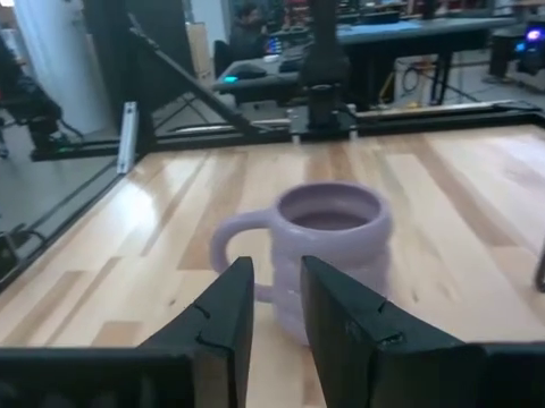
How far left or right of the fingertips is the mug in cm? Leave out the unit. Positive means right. 5.5
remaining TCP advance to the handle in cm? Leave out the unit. 15.0
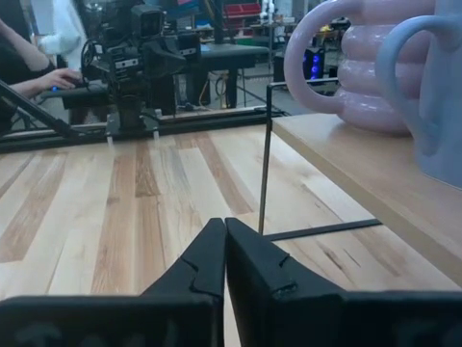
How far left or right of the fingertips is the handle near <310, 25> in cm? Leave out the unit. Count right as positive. 7.4
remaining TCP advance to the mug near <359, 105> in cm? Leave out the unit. 15.0
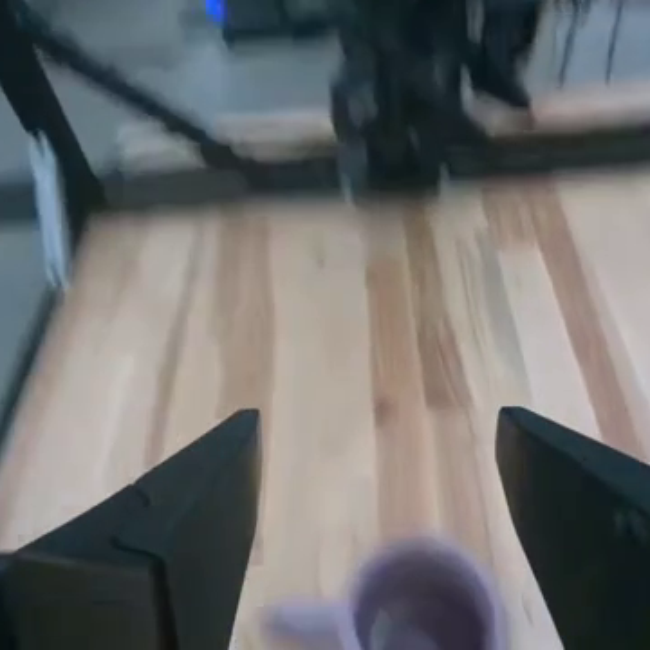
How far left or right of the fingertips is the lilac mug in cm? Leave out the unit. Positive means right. 5.0
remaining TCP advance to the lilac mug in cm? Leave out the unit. 18.2
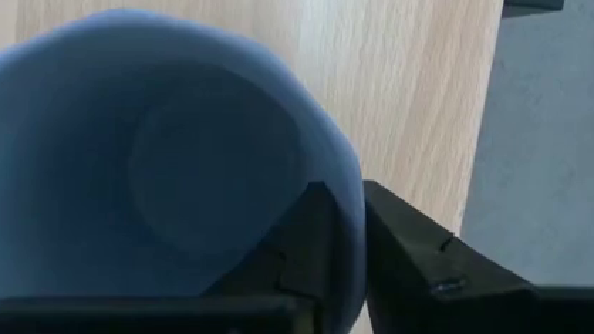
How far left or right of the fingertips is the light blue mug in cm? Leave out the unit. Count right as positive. -6.0
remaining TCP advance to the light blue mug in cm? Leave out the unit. 4.5
